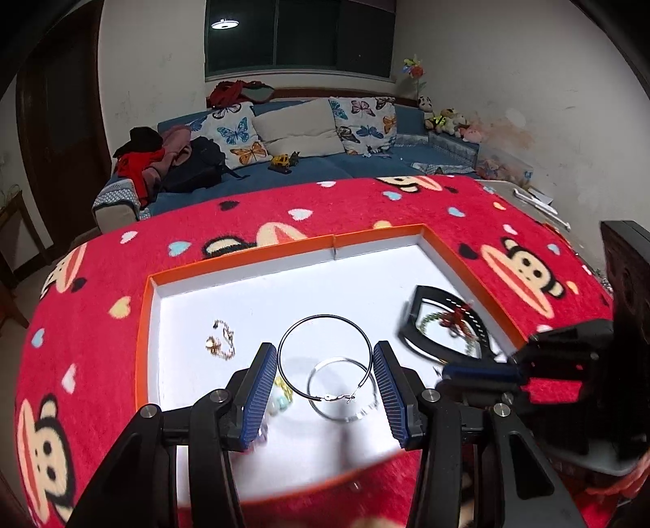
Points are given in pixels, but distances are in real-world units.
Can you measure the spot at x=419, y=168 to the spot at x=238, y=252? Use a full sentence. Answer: A string stretched from the spot at x=419, y=168 to the spot at x=238, y=252 would measure 63.0 in.
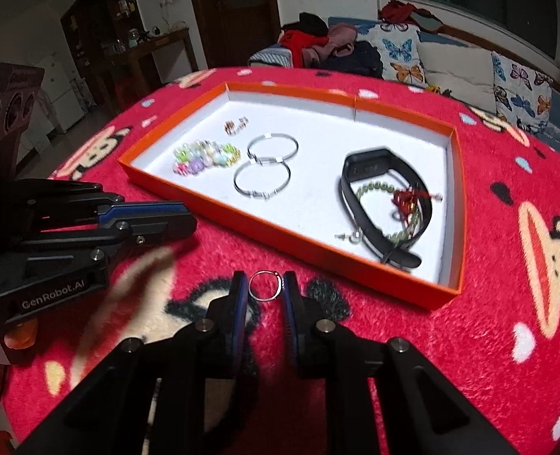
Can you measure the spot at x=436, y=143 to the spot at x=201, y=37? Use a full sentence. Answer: A string stretched from the spot at x=436, y=143 to the spot at x=201, y=37 would measure 99.5 in.
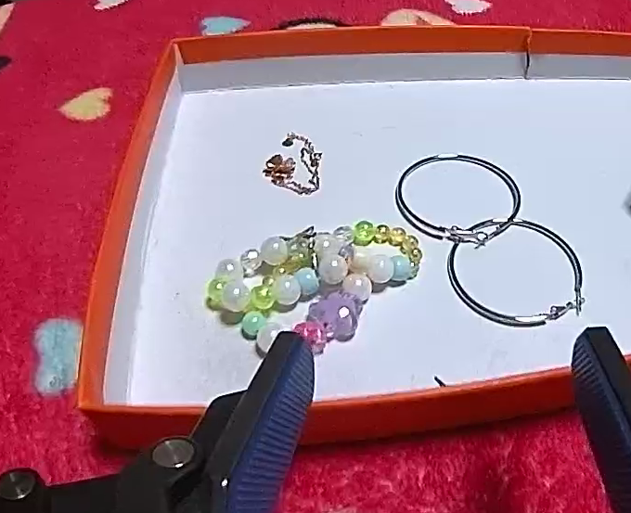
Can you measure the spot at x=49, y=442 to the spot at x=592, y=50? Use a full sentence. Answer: A string stretched from the spot at x=49, y=442 to the spot at x=592, y=50 would measure 12.3 in.
